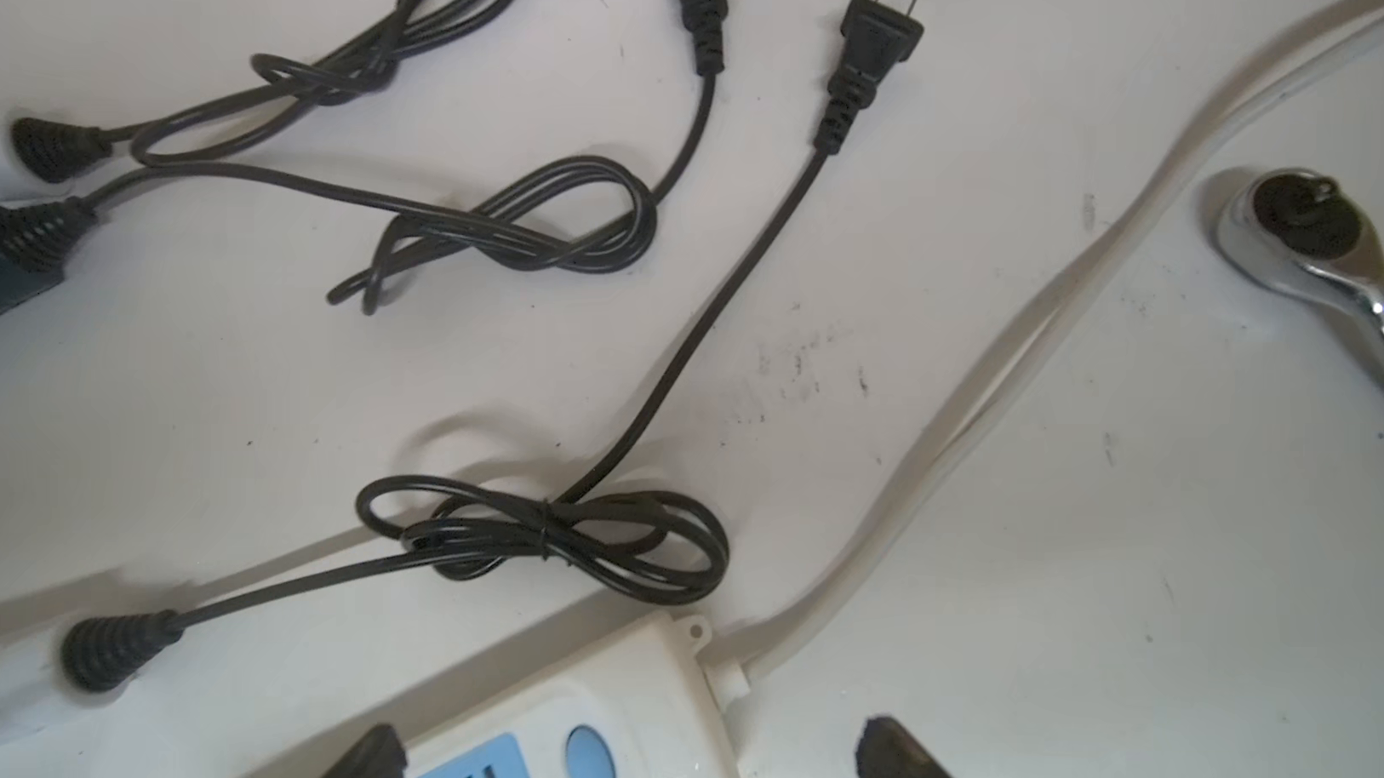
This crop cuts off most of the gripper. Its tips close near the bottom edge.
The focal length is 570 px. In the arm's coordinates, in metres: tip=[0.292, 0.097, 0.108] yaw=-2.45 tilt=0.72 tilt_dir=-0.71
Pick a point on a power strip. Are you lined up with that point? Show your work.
Power strip: at (577, 772)
Spot straight below the gripper: (661, 687)
Offset right in the picture ≈ -0.023 m
Offset up in the picture ≈ -0.022 m
Picture right, in the arm's axes = (cos(yaw), sin(yaw)) = (cos(-2.45), sin(-2.45)) = (-0.770, -0.638)
Picture up, in the arm's axes = (-sin(yaw), cos(yaw)) = (0.638, -0.770)
Move = offset right × picture right + offset up × picture up = -0.023 × (-0.770, -0.638) + (-0.022) × (0.638, -0.770) = (0.004, 0.032) m
Target = tip + move = (0.292, 0.097) + (0.004, 0.032) = (0.296, 0.129) m
Length of the move = √(0.004² + 0.032²) = 0.032 m
Lined up (within 0.02 m)? 0.032 ≥ 0.02, so no
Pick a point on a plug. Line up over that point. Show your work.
Plug: at (883, 34)
Spot straight below the gripper: (661, 687)
Offset right in the picture ≈ 0.081 m
Offset up in the picture ≈ 0.208 m
Picture right, in the arm's axes = (cos(yaw), sin(yaw)) = (cos(-2.45), sin(-2.45)) = (-0.770, -0.638)
Picture up, in the arm's axes = (-sin(yaw), cos(yaw)) = (0.638, -0.770)
Move = offset right × picture right + offset up × picture up = 0.081 × (-0.770, -0.638) + 0.208 × (0.638, -0.770) = (0.070, -0.212) m
Target = tip + move = (0.292, 0.097) + (0.070, -0.212) = (0.362, -0.115) m
Length of the move = √(0.070² + (-0.212)²) = 0.223 m
Lined up before the move (within 0.02 m)? 0.223 ≥ 0.02, so no
